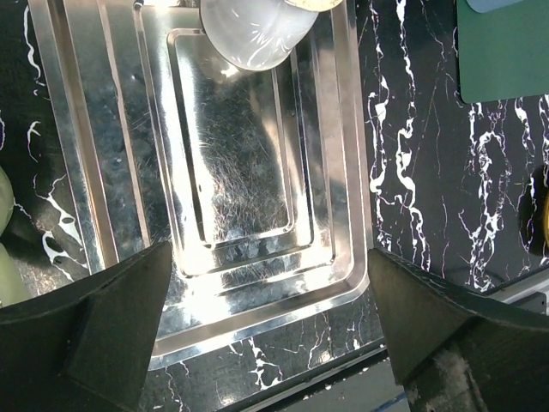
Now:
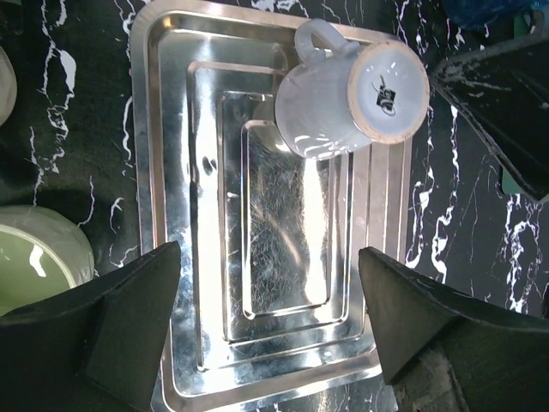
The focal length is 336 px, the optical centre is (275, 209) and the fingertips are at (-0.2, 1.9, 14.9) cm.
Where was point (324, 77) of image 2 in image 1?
out of view
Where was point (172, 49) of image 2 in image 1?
out of view
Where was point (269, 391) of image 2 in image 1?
[241, 326]
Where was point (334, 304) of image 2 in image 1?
[299, 228]
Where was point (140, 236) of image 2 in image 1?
[65, 162]
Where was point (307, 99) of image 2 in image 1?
out of view
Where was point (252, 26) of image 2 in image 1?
out of view
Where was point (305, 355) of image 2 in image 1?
[276, 286]
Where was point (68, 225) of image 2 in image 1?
out of view
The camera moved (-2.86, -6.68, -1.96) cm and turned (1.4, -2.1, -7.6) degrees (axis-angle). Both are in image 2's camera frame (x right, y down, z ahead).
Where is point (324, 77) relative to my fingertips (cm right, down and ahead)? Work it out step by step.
Match in image 1: out of view, so can't triangulate
Estimated depth ≈ 22.8 cm
Right of the camera = (x - centre x) × depth / focal length = (324 - 275) × 22.8 / 336 = 3.3 cm
Down from the camera = (y - centre y) × depth / focal length = (77 - 209) × 22.8 / 336 = -9.0 cm
From the fingertips = (right, down, depth) - fingertips = (3.3, -9.0, 22.8) - (-0.2, 1.9, 14.9) = (3.5, -10.9, 7.9) cm
Would the fingertips close on that exact spot? no
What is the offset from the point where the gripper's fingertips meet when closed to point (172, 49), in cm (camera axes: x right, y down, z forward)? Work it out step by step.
Match in image 1: out of view, so can't triangulate
Estimated depth ≈ 25.3 cm
Right of the camera ≈ -7.8 cm
Down from the camera ≈ -12.2 cm
From the fingertips = (right, down, depth) - fingertips = (-7.8, -12.2, 25.3) - (-0.2, 1.9, 14.9) = (-7.6, -14.1, 10.4) cm
Would the fingertips close on that exact spot? no
